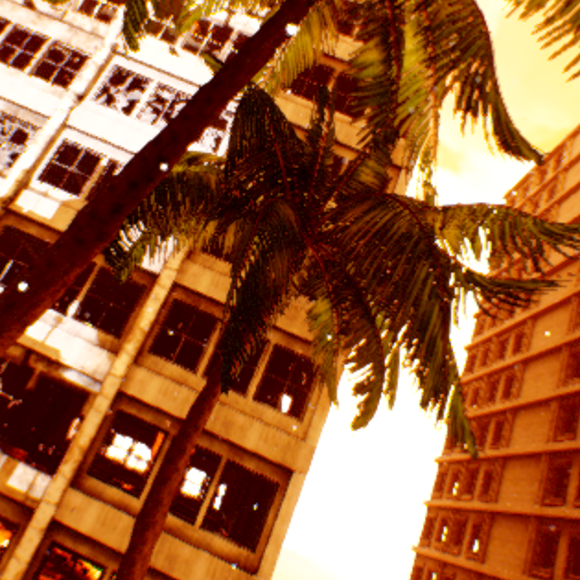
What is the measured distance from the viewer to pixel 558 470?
103 feet

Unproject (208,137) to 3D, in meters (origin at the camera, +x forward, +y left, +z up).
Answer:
(20.57, 2.96, 5.58)

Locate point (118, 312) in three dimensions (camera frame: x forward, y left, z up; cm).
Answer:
(2380, 699, -77)

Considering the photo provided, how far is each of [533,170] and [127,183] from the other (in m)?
50.3

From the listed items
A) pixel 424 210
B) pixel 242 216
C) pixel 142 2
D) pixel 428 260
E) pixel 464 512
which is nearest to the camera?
pixel 428 260

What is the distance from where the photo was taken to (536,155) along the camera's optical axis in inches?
208

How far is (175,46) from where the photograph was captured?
17833mm

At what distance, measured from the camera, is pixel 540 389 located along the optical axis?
116 feet

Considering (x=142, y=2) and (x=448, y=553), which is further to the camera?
(x=448, y=553)

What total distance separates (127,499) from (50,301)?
10866 mm

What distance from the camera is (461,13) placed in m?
5.60

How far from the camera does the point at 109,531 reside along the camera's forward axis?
44.9 feet

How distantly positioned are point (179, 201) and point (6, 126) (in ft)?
54.7

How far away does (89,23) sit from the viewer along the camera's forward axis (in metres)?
17.6

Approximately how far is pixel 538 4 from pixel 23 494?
45.1 feet

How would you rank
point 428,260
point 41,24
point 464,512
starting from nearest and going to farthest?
point 428,260 → point 41,24 → point 464,512

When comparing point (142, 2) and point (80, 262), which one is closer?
point (80, 262)

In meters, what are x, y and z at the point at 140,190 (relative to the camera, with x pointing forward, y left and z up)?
(4.78, 1.25, 0.85)

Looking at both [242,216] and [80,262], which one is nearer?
[80,262]

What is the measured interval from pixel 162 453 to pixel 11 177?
8342mm

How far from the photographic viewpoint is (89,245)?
453cm

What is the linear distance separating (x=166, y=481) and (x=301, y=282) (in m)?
2.64

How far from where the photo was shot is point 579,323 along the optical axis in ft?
111
